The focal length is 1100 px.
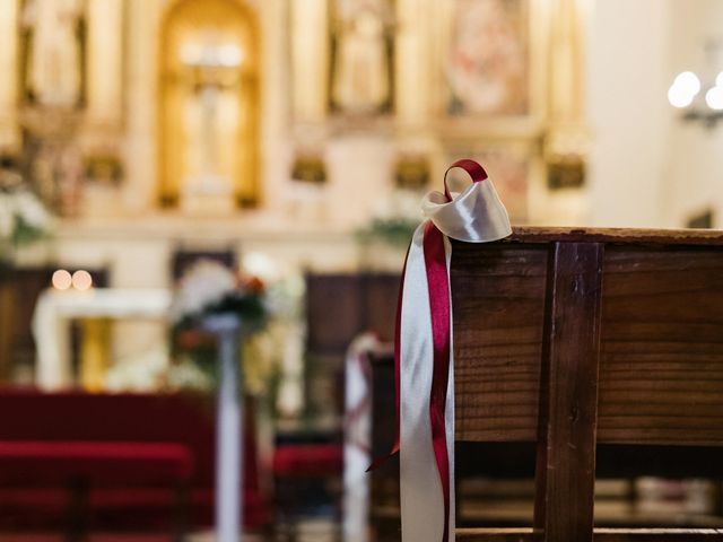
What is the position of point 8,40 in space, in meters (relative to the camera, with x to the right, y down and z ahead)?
(-3.33, -2.18, 10.41)

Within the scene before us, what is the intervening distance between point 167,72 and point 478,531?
9706 millimetres

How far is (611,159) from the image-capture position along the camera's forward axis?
11164mm

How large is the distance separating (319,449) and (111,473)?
1689mm

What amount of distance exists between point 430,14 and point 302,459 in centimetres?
625

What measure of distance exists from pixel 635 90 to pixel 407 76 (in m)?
2.42

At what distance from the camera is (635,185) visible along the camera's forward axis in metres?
11.1

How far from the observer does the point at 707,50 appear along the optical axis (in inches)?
337

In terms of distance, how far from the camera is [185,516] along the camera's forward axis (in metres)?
5.07

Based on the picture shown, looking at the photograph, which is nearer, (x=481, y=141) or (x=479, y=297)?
(x=479, y=297)

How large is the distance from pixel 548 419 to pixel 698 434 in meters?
0.30

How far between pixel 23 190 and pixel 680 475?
7986 mm

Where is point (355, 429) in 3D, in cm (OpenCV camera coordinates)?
(-3, 69, 478)

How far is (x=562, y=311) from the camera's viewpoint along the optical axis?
75.0 inches

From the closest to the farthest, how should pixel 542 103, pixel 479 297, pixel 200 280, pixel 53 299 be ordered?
1. pixel 479 297
2. pixel 200 280
3. pixel 53 299
4. pixel 542 103

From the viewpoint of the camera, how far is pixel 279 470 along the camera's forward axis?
566 cm

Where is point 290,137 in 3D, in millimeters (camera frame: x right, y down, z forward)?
(-679, -1286, 10602)

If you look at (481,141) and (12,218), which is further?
(481,141)

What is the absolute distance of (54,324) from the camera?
8.80 m

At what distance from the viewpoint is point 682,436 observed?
199 cm

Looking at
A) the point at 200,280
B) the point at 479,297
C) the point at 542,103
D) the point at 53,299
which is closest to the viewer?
the point at 479,297

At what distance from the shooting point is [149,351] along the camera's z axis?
400 inches

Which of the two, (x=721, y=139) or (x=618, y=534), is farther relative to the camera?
(x=721, y=139)
